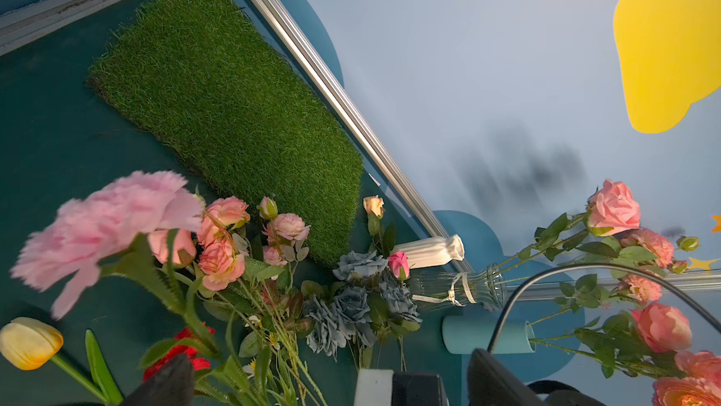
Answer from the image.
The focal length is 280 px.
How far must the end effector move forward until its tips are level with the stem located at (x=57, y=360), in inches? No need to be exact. 4 inches
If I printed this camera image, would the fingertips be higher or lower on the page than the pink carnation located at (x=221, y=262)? lower
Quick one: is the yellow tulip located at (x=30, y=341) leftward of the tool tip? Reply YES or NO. YES
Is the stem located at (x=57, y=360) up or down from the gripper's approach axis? down
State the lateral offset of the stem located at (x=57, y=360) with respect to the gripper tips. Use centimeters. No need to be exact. left by 26 centimeters
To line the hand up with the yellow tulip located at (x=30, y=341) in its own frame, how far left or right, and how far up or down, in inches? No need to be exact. left by 10 inches / down by 5 inches
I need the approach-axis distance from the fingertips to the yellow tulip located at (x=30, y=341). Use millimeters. 99 millimeters
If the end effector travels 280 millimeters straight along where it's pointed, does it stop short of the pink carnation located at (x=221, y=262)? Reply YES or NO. NO
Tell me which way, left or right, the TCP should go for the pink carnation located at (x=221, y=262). left
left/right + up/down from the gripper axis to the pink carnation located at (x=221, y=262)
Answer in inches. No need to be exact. left by 5 inches / down by 5 inches
